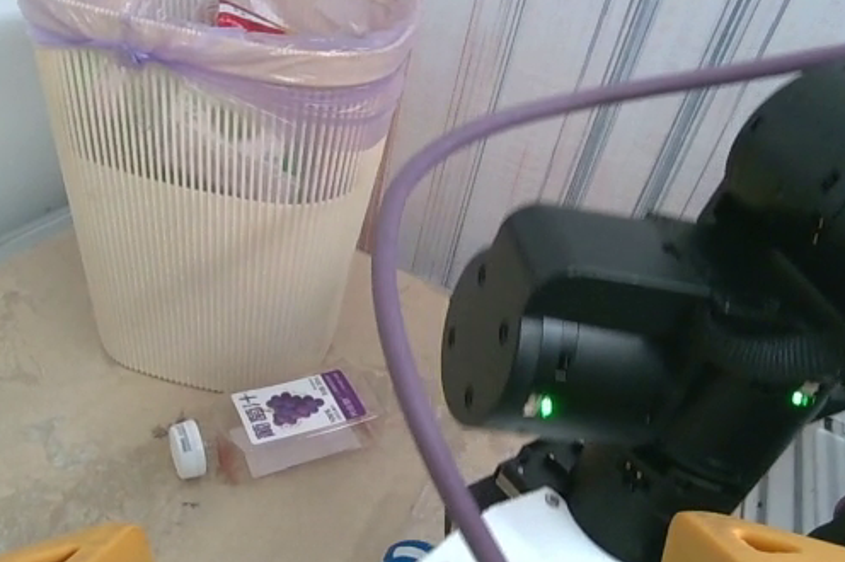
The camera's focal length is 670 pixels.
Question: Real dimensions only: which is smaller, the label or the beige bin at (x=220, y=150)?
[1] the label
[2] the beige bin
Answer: 1

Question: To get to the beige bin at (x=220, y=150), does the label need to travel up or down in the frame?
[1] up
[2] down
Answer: 1

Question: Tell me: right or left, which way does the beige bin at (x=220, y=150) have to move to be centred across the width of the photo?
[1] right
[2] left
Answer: 1

